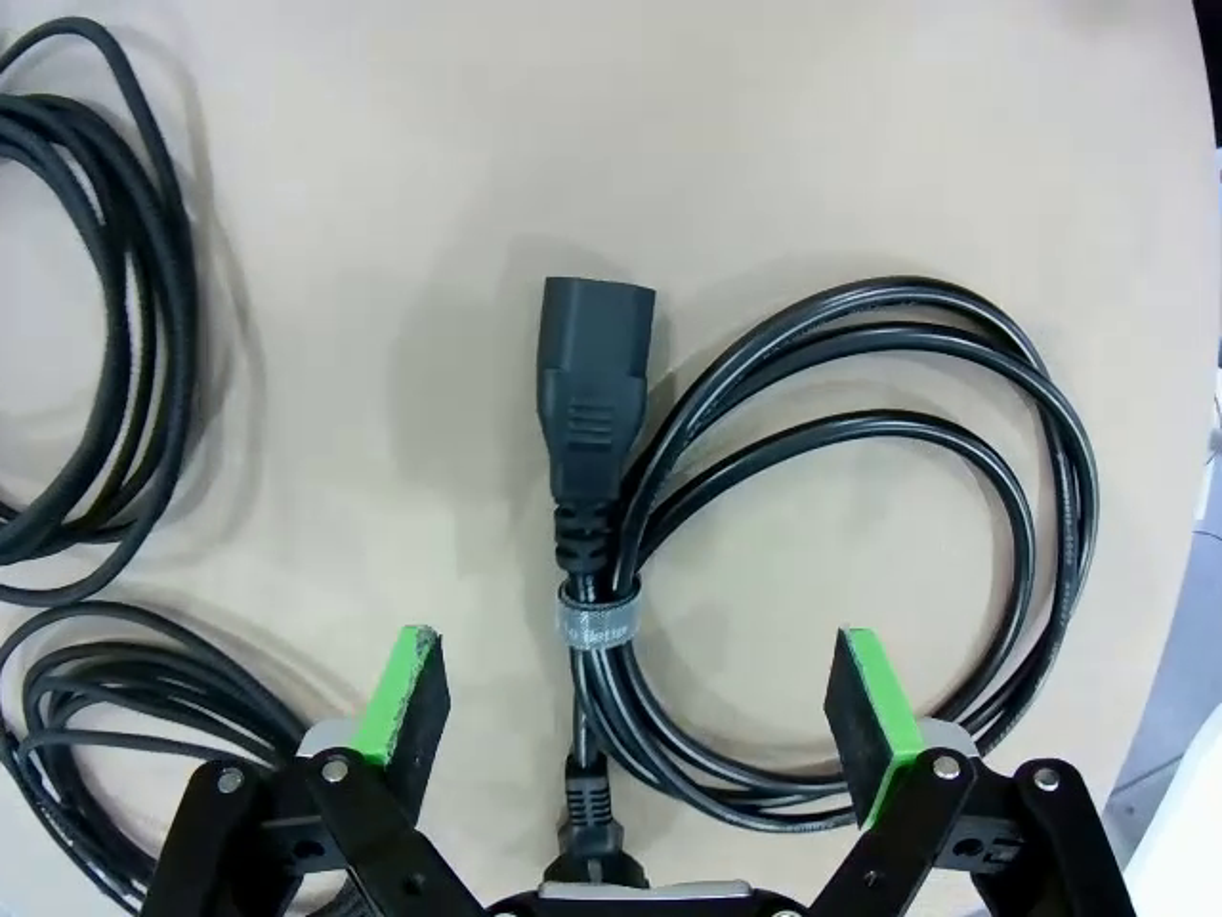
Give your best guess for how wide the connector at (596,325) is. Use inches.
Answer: It measures about 0.8 inches.
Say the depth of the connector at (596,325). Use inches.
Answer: Roughly 5.2 inches.
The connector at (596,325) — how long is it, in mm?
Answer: Maybe 61 millimetres.
